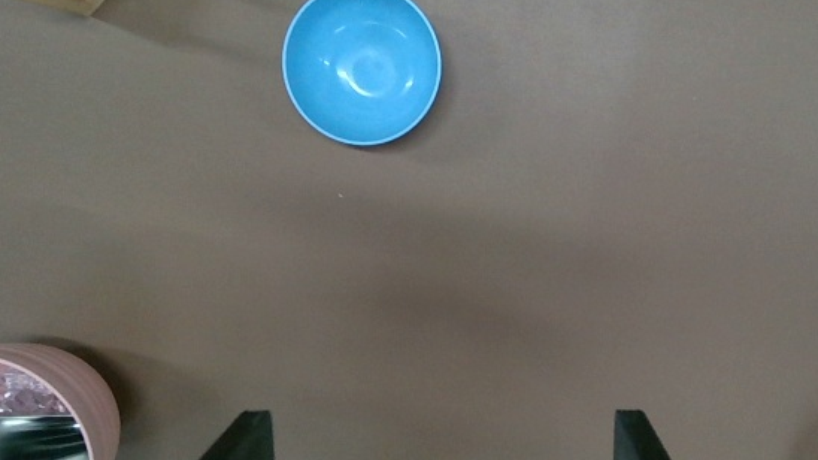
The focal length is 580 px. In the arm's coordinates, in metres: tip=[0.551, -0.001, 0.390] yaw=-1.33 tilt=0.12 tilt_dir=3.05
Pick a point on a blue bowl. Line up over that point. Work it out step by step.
Blue bowl: at (360, 54)
Going straight down, the gripper lands at: (487, 187)
Error right in the image: about -0.111 m
Error up in the image: about 0.124 m
Image right, in the arm's axes = (cos(yaw), sin(yaw)) = (cos(-1.33), sin(-1.33)) = (0.238, -0.971)
Image up, in the arm's axes = (-sin(yaw), cos(yaw)) = (0.971, 0.238)
Move = error right * image right + error up * image up = -0.111 * (0.238, -0.971) + 0.124 * (0.971, 0.238) = (0.094, 0.137) m
Goal = tip + move = (0.551, -0.001) + (0.094, 0.137) = (0.645, 0.136) m
Length of the move = sqrt(0.094^2 + 0.137^2) = 0.166 m
Lined up already (within 0.02 m)? 0.166 >= 0.02, so no
